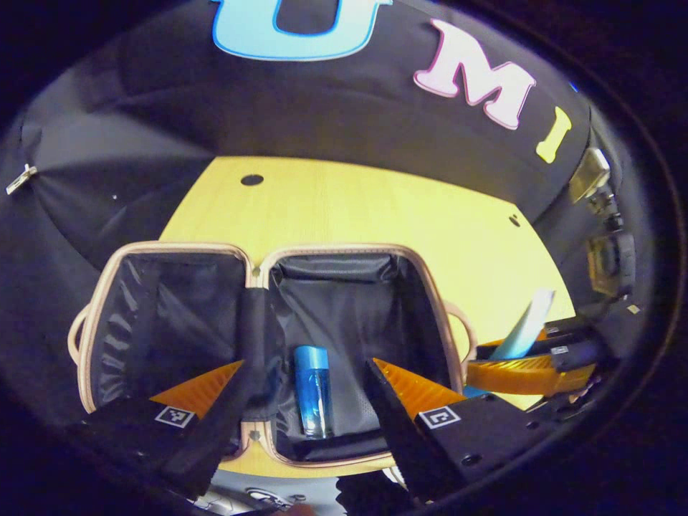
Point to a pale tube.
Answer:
[525, 330]

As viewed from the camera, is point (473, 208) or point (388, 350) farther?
point (473, 208)

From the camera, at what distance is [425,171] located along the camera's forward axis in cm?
56.9

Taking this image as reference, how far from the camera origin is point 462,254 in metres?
0.43

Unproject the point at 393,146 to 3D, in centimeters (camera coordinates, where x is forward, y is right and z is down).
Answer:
(48.3, 12.5, -29.7)

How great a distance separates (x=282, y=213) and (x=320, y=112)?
251mm

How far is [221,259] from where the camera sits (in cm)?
25.4

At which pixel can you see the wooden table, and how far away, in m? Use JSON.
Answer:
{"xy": [353, 214], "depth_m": 0.427}

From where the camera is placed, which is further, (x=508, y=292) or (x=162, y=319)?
(x=508, y=292)

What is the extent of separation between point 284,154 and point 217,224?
260 millimetres

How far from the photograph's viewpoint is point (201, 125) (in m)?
0.34

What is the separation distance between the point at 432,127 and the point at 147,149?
26.24 inches

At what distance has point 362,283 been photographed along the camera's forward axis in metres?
0.31

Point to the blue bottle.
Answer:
(312, 390)

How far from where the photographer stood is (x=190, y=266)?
244 mm

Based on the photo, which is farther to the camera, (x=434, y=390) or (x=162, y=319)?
(x=162, y=319)

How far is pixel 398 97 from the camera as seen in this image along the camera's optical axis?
0.34 metres

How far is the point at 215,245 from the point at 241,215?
0.15 m

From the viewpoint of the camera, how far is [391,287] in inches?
12.19

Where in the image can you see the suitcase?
(266, 345)

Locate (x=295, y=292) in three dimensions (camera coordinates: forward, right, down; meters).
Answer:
(0.279, -0.059, 0.049)
